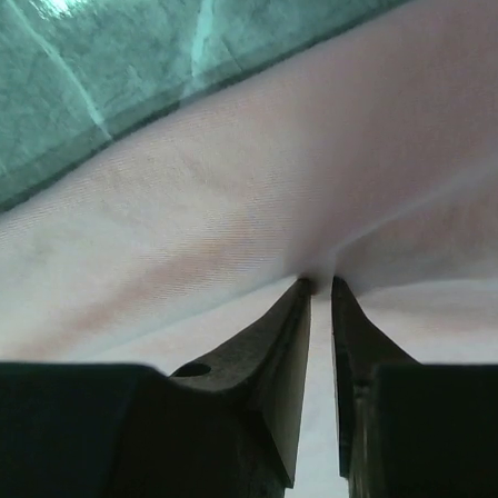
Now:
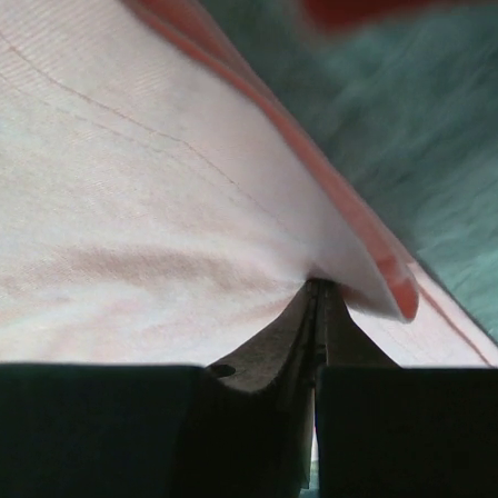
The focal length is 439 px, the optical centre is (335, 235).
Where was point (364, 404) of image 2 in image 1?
on the gripper
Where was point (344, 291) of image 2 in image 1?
moved
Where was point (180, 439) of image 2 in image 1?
on the gripper
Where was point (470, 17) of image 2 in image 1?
out of view
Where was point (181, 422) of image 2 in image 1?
on the gripper
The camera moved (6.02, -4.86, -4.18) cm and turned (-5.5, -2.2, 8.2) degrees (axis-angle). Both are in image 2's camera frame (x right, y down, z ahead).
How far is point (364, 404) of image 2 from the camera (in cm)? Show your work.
Match in image 1: it moves with the camera, so can't triangulate
Depth ~ 3.2 cm
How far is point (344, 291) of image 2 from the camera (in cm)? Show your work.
Match in image 1: it moved, so can't triangulate
Depth ~ 14.3 cm
